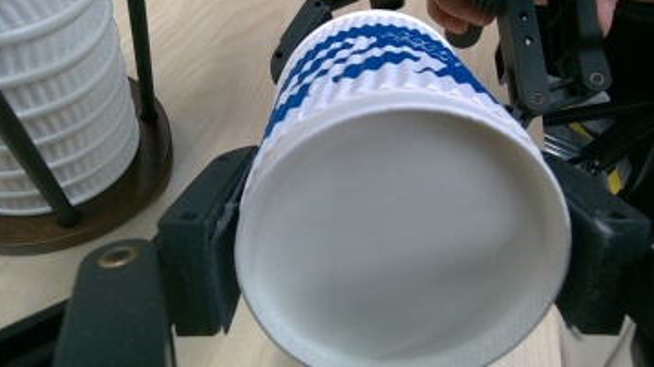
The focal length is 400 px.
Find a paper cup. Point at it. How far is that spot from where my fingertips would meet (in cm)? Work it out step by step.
Where the fingertips would meet: pixel (379, 174), depth ≈ 11.4 cm
Paper cup: pixel (402, 241), depth ≈ 7.2 cm
Forward = object depth − fingertip depth = 7.2 − 11.4 = -4.2 cm
Right of the fingertips ≈ 0.1 cm
Down from the fingertips ≈ 0.9 cm
Total distance = √(forward² + right² + down²) = √((-4.2)² + 0.1² + 0.9²) = 4.3 cm
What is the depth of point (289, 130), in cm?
6.4
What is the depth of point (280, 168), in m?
0.064
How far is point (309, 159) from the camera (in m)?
0.065
